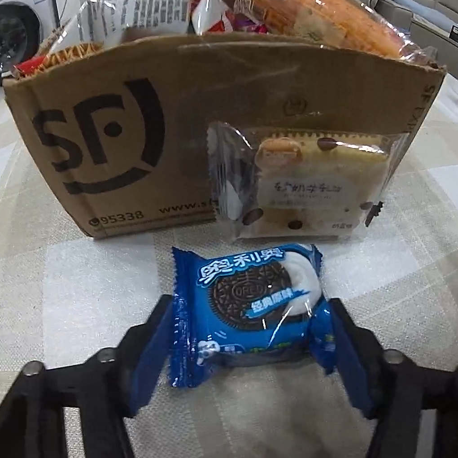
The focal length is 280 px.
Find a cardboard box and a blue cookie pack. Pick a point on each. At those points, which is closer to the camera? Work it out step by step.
Cardboard box: pixel (113, 125), depth ≈ 10.7 cm
Blue cookie pack: pixel (255, 307), depth ≈ 12.9 cm
Depths: 10.7 < 12.9
Closer: cardboard box
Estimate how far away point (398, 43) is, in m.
0.126
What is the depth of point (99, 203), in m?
0.146
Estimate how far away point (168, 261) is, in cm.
17.5
